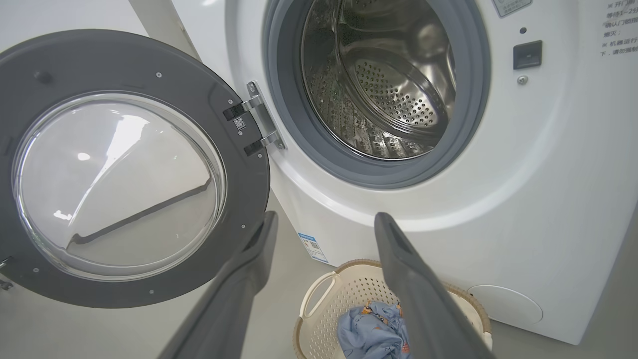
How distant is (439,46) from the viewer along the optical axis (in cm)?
54.3

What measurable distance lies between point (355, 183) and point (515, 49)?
286mm

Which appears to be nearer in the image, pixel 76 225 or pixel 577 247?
pixel 577 247

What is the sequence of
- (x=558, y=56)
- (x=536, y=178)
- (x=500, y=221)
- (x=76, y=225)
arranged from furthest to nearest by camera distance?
(x=76, y=225) > (x=500, y=221) > (x=536, y=178) > (x=558, y=56)

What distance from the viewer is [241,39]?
1.345 feet

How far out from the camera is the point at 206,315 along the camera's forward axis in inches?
2.46

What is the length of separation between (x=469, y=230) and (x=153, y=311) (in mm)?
1027

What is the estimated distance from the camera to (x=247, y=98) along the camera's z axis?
1.586 ft

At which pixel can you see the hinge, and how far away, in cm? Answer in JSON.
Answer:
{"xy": [259, 120], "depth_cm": 49.0}

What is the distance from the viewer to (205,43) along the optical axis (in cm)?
44.1

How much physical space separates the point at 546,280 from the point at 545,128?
0.22 metres

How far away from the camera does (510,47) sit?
0.22 metres

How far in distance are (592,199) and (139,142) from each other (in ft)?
1.94

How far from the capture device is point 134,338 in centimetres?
78.4

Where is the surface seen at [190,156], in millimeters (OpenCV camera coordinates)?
(-221, -74, 424)

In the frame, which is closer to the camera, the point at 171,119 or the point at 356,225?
the point at 171,119

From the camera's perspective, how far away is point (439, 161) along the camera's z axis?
33.2cm

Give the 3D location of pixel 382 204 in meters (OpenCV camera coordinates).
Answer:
(0.119, 0.010, 0.452)
